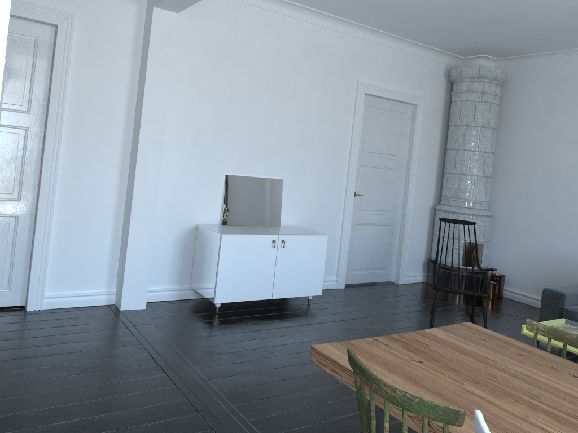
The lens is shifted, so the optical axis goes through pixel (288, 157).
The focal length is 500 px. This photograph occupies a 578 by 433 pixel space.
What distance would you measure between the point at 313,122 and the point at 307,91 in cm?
36

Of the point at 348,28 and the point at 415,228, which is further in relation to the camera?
the point at 415,228

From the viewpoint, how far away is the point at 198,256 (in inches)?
187

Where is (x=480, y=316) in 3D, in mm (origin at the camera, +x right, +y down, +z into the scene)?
(2060, 1713, 5360)

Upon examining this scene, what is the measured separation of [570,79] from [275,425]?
5.29 m

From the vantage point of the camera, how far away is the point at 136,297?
14.3 ft

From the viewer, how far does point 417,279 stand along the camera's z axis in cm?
665

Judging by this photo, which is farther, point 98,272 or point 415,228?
point 415,228

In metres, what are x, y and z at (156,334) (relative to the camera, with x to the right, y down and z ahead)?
(-1.02, 1.37, 3.84)

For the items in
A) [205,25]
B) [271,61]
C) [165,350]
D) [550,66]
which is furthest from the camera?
[550,66]

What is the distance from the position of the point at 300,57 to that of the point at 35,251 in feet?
10.5

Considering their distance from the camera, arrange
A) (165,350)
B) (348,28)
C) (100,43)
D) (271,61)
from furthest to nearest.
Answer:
(348,28)
(271,61)
(100,43)
(165,350)

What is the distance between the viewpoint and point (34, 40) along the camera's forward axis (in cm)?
405

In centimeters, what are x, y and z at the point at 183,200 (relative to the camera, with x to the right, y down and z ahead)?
(-102, 41, 477)

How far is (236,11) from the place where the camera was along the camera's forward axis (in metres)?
4.98

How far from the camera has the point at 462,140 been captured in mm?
6390

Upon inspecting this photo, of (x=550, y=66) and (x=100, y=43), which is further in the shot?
(x=550, y=66)

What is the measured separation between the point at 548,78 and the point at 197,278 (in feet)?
15.8

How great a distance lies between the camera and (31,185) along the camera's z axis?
409cm

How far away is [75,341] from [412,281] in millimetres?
4411

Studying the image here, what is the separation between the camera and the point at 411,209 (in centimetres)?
651

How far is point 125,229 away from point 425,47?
4.32 metres

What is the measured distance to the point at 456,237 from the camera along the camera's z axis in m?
6.29
